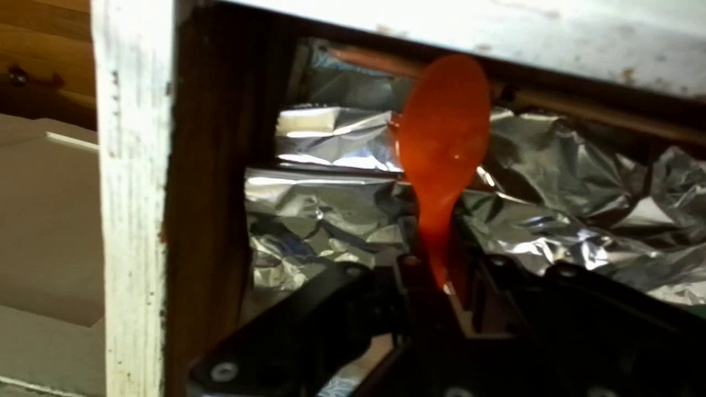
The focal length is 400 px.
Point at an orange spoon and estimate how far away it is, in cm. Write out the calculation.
Position in the image: (444, 118)
Edge pixels: (398, 156), (472, 178)
Size in pixels = sqrt((472 - 398)^2 + (178 - 156)^2) = 77 px
Real size ≈ 2.8 cm
Depth = focal length * real size / size in pixels = 400 * 2.8 / 77 = 14.5 cm
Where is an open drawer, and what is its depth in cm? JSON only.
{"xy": [132, 220], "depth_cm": 11.6}
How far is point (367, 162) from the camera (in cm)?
16.9
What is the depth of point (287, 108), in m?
0.171
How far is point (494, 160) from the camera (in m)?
0.167
